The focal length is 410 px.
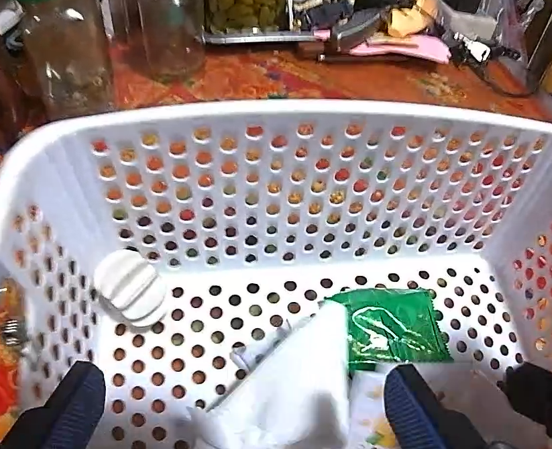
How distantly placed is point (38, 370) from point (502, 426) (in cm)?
24.0

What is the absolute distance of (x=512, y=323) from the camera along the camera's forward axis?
0.818 ft

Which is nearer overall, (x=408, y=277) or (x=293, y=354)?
(x=293, y=354)

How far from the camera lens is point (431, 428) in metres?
0.084

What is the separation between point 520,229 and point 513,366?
0.298 feet

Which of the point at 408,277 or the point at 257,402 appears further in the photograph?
the point at 408,277

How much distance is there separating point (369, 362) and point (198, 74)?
31.5 centimetres

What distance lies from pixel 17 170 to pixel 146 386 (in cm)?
13.2

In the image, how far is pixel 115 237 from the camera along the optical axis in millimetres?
206

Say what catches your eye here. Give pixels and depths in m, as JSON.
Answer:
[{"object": "white perforated plastic basket", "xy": [310, 129], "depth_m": 0.187}, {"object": "folded white cloth", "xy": [296, 404], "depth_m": 0.176}]

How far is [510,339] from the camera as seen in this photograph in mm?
247

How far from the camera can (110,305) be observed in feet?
0.711

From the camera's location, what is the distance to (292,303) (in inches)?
9.64

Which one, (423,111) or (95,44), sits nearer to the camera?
(423,111)

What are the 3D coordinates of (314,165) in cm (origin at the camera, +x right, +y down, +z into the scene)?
(1.9, -2.9, 19.9)

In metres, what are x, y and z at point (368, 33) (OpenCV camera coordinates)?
(0.105, -0.213, 0.418)

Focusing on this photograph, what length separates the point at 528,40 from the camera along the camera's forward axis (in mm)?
674

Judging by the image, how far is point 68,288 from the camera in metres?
0.180
